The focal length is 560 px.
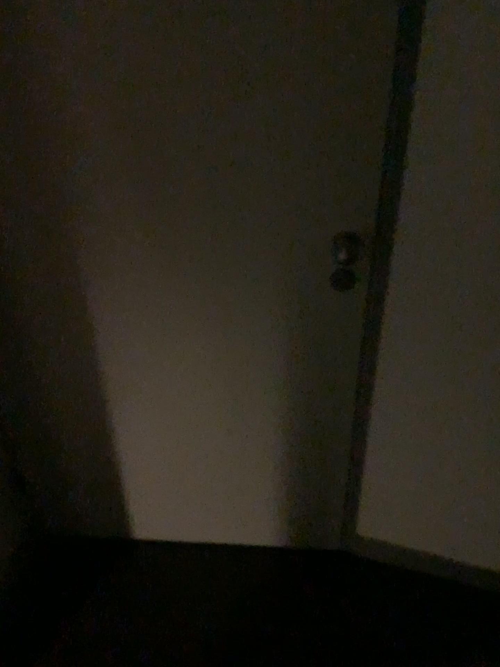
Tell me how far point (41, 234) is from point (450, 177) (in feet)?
2.76

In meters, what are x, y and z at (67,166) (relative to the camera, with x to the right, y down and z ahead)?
(-0.36, -0.32, 1.12)

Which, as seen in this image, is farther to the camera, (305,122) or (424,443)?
(424,443)

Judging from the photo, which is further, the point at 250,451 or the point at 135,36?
the point at 250,451

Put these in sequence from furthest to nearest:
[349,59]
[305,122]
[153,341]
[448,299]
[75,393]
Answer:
[75,393], [153,341], [448,299], [305,122], [349,59]

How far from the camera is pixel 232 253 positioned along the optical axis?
1200 millimetres

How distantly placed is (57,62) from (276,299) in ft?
2.06

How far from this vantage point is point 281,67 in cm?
99

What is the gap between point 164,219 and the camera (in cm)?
117

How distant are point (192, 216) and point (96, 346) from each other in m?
0.43

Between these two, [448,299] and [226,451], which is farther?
[226,451]

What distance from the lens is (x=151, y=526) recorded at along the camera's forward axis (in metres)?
1.73

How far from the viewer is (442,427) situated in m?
1.37

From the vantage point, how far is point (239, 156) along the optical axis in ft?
3.56

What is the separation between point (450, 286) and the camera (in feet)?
3.84

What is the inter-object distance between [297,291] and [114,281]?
1.33 ft

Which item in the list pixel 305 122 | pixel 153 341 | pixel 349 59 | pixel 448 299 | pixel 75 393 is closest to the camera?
pixel 349 59

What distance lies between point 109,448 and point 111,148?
0.83 metres

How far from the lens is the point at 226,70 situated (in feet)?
3.28

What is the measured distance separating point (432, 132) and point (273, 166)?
0.30 m

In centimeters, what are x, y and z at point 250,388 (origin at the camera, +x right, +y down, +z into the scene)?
(0, 15, 140)

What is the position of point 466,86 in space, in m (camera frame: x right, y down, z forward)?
(0.37, -0.41, 0.97)

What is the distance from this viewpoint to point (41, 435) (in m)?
1.55
